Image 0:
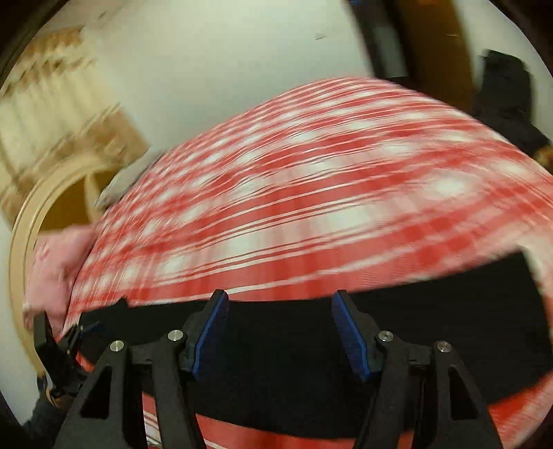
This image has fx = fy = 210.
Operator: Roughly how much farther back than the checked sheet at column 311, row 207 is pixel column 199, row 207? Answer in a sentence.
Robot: My estimate is 165 millimetres.
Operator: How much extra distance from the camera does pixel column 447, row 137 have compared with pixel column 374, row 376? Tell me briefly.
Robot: About 248 millimetres further away.
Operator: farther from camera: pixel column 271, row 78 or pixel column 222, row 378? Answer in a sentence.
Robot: Pixel column 271, row 78 is further.
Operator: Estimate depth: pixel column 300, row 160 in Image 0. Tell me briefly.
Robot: 441 millimetres.
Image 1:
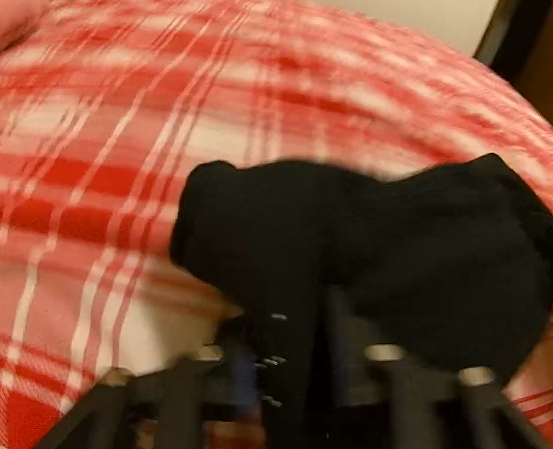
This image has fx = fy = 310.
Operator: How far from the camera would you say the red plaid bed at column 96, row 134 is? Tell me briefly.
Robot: Estimated at 200 millimetres.
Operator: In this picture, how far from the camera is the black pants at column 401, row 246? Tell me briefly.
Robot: About 150 millimetres.
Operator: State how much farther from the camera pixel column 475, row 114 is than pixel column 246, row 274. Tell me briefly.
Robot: Roughly 357 millimetres.
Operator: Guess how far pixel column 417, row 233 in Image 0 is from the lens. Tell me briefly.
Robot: Estimated at 206 millimetres.
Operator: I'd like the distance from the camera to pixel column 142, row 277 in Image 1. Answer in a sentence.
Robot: Pixel column 142, row 277 in Image 1 sits about 139 millimetres away.
